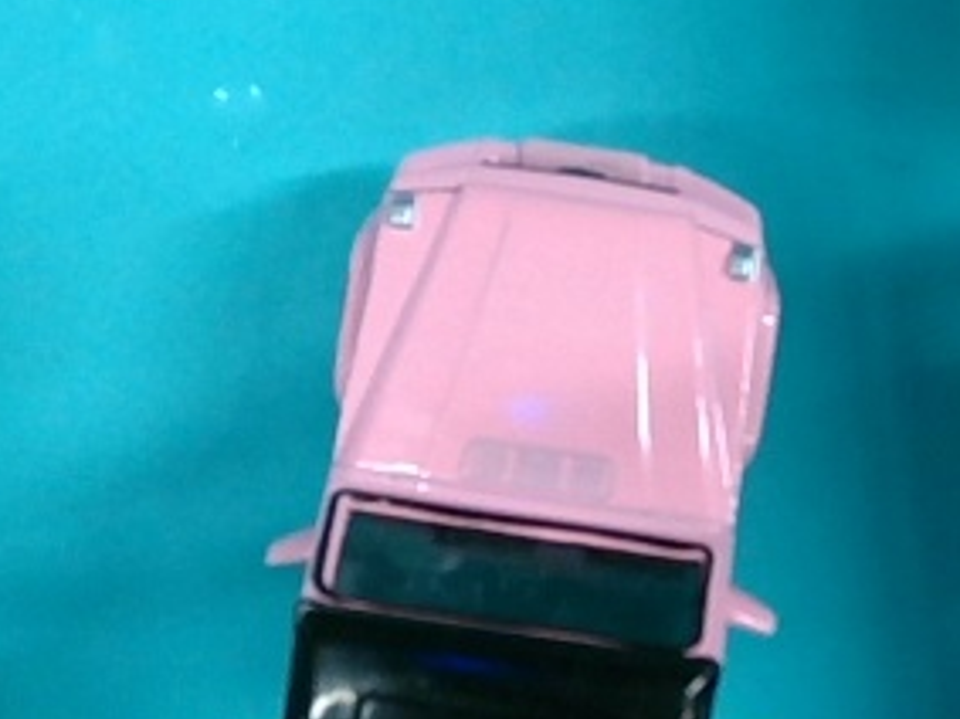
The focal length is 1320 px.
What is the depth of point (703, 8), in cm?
18.9
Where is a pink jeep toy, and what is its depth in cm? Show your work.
Position in the image: (561, 306)
Opposite edges: (514, 632), (583, 152)
Size in the image = √((583 - 514)² + (632 - 152)²) = 485 px
True size ≈ 5.6 cm
Depth = focal length × true size / size in the image = 1320 × 5.6 / 485 = 15.2 cm
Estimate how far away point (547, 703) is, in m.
0.136
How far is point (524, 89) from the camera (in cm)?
18.7
